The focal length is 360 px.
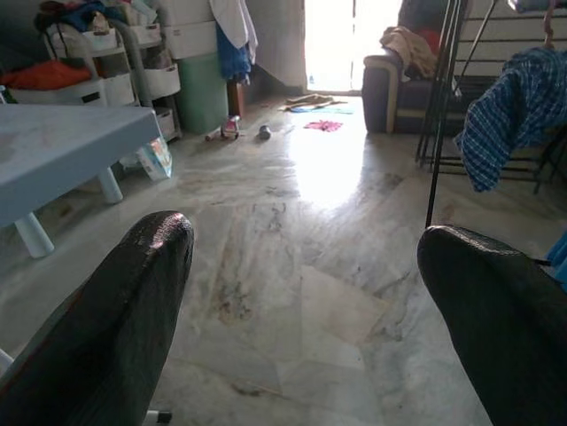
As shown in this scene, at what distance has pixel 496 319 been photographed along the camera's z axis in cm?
7.1

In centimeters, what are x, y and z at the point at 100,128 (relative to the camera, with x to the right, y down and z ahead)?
(-26.9, -12.1, 51.7)

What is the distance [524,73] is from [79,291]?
30.60 inches

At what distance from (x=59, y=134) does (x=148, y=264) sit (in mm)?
536

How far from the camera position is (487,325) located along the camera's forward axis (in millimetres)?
74

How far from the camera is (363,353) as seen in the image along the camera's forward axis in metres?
0.98

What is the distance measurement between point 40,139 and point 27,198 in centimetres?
13.8

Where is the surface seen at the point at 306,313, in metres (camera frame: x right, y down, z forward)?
(0.057, 0.309, 1.104)

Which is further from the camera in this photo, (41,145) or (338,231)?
(338,231)

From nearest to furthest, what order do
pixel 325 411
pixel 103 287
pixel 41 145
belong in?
pixel 103 287, pixel 41 145, pixel 325 411

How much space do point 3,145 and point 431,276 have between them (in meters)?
0.57

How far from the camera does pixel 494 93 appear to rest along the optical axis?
0.67 meters

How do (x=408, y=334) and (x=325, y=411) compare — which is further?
(x=408, y=334)

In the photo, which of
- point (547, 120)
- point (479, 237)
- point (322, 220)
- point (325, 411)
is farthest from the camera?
point (322, 220)

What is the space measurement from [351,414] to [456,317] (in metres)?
0.89

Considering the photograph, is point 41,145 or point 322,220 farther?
point 322,220

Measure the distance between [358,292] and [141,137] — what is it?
33.63 inches

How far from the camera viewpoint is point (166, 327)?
0.08 m

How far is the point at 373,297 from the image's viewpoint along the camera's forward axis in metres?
1.15

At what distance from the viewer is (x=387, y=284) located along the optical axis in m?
1.20

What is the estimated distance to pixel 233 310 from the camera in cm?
112.9

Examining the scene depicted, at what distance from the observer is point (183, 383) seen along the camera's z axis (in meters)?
0.93

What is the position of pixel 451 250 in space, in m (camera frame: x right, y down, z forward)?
(0.040, 0.009, 0.088)
